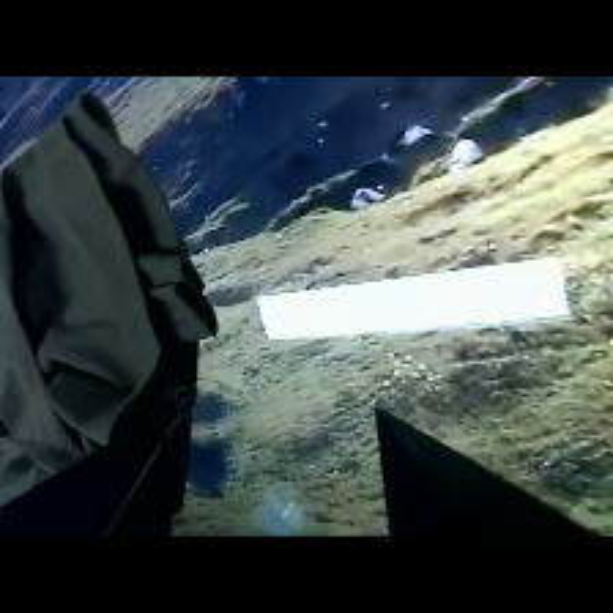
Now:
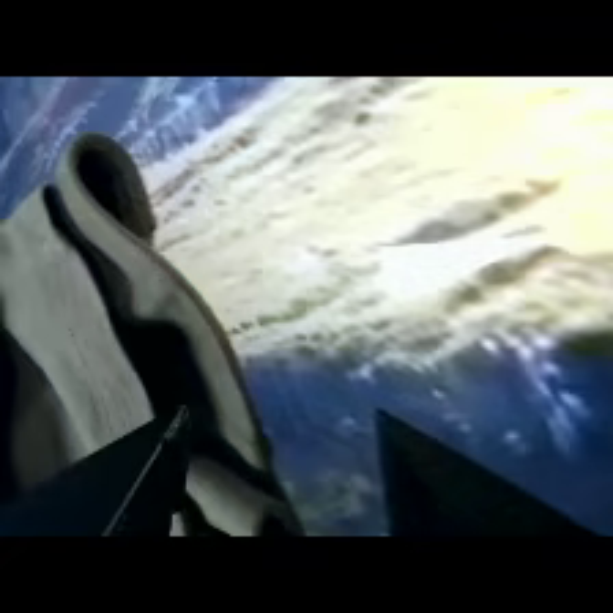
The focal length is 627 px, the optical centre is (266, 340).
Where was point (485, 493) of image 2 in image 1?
on the gripper
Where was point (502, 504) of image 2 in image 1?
on the gripper
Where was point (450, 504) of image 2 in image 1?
on the gripper
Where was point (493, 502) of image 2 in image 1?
on the gripper
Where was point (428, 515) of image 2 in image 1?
on the gripper
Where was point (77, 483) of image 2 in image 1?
on the gripper
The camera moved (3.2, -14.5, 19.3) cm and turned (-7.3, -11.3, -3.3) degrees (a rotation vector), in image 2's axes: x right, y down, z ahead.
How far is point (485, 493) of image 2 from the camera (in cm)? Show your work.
Match in image 1: it moves with the camera, so can't triangulate
Depth ≈ 13.4 cm
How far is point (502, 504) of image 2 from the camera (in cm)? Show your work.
Match in image 1: it moves with the camera, so can't triangulate
Depth ≈ 12.9 cm
